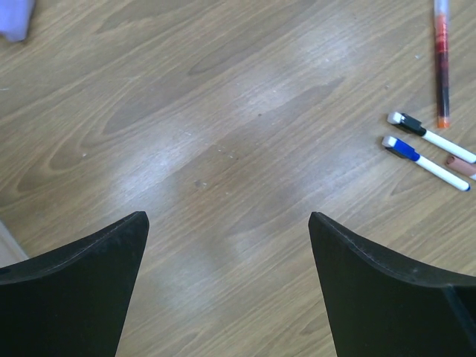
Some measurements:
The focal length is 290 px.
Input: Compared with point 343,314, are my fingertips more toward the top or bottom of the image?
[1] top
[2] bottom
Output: 1
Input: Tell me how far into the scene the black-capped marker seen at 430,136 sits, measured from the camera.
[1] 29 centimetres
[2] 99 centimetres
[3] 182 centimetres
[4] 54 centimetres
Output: 1
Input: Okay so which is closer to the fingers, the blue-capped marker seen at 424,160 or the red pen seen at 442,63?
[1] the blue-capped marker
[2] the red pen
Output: 1
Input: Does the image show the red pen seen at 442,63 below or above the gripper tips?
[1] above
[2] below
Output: 1
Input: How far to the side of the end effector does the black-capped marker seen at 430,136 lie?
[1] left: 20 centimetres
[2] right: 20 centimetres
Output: 2
